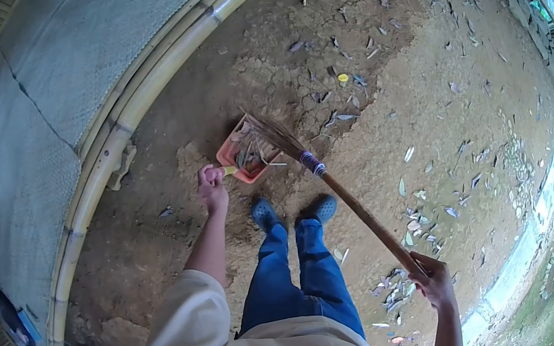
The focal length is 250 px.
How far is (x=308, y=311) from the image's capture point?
1.639 ft

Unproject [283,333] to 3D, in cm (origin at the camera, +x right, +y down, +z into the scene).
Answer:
(0.7, 32.0, 41.6)

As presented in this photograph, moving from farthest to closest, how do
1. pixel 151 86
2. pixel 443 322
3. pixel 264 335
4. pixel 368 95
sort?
pixel 368 95 > pixel 151 86 > pixel 264 335 > pixel 443 322

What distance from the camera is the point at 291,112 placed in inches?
51.30

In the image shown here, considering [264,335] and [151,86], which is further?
[151,86]

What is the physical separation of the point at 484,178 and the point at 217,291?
1944mm

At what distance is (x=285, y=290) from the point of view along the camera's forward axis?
60.1 centimetres

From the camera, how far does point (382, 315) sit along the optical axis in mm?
1411

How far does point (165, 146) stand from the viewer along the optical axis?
123.7cm

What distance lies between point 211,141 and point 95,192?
27.34 inches

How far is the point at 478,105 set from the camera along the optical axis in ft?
4.37

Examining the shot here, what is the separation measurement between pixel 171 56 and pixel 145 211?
0.95 m

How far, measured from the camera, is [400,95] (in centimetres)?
127.1

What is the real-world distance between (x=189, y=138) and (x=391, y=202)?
1188mm

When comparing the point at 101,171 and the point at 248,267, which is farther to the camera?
the point at 248,267

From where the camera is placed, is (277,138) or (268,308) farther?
(277,138)

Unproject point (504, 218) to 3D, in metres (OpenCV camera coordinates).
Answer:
(1.975, 0.370, 1.417)

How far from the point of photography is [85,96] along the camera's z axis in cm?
62.3

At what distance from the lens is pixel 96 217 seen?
1.21 m

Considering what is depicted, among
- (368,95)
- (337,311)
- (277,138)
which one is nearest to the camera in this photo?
(337,311)

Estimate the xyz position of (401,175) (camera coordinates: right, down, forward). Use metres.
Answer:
(0.726, 0.008, 1.303)

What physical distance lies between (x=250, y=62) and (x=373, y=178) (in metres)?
0.93

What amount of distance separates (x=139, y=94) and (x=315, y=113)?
2.936 feet
